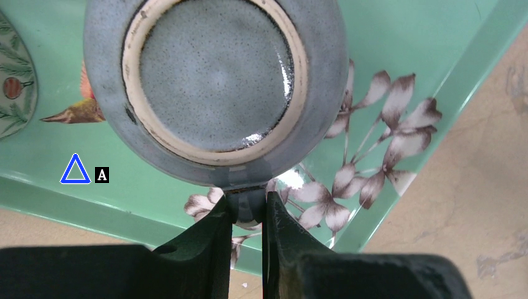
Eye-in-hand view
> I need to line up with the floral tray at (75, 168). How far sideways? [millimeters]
125 millimeters to the left
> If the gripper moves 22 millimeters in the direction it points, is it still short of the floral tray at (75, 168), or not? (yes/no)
yes
